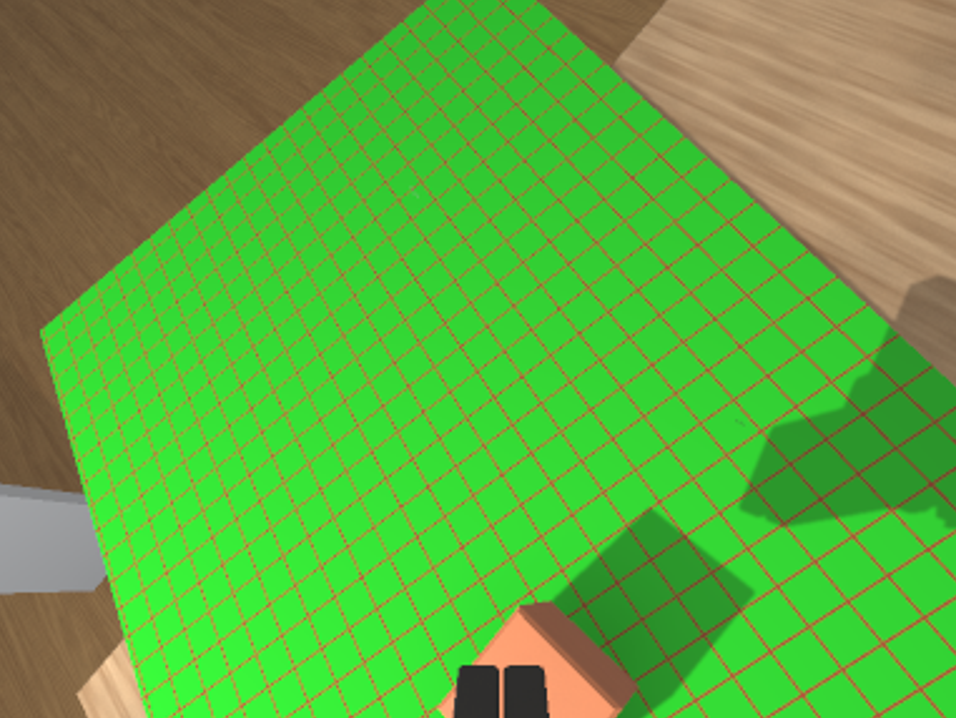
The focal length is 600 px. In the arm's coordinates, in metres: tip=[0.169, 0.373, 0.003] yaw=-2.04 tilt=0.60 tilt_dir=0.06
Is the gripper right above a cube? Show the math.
Cube: pixel (570, 674)
Going straight down, the gripper lands at: (537, 678)
Error right in the image: about 0.010 m
Error up in the image: about 0.002 m
Image right, in the arm's axes = (cos(yaw), sin(yaw)) = (cos(-2.04), sin(-2.04)) = (-0.452, -0.892)
Image up, in the arm's axes = (-sin(yaw), cos(yaw)) = (0.892, -0.452)
Move = error right * image right + error up * image up = 0.010 * (-0.452, -0.892) + 0.002 * (0.892, -0.452) = (-0.003, -0.010) m
Target = tip + move = (0.169, 0.373) + (-0.003, -0.010) = (0.166, 0.363) m
Length of the move = sqrt((-0.003)^2 + (-0.010)^2) = 0.010 m
Lined up (within 0.02 m)? 0.010 < 0.02, so yes
